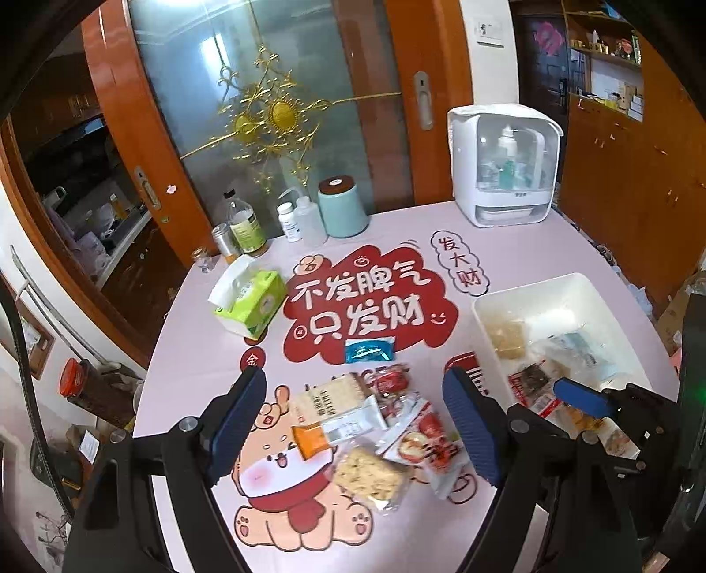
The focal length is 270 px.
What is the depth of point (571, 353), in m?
0.297
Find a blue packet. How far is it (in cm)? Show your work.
Position in the image: (358, 349)
Edges: (345, 351), (393, 348)
Span in the image = √((393 - 345)² + (351 - 348)²) = 48 px
Physical span ≈ 7.8 cm
Distance = focal length · physical span / span in the image = 270 · 7.8 / 48 = 43.9 cm
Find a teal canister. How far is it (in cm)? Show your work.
Position in the image: (344, 215)
Edges: (321, 213), (360, 200)
Span in the image = √((360 - 321)² + (213 - 200)²) = 41 px
Physical span ≈ 10.0 cm
Distance = focal length · physical span / span in the image = 270 · 10.0 / 41 = 65.9 cm
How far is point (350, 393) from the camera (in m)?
0.386
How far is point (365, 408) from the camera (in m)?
0.354
